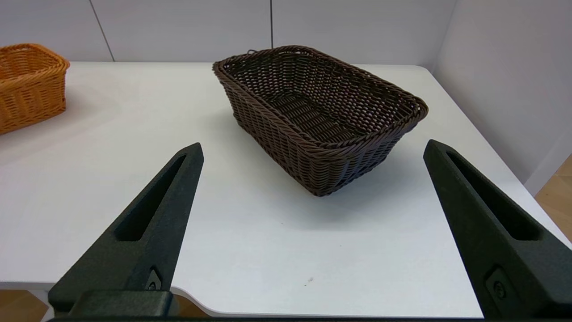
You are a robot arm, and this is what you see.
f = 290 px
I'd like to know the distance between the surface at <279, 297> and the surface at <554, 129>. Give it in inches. 17.0 inches
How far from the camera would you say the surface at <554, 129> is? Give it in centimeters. 39.5 centimeters
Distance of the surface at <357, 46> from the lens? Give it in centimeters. 71.4 centimeters
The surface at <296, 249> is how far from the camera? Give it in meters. 0.310 meters
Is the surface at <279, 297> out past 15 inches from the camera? No
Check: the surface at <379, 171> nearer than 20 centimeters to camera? No
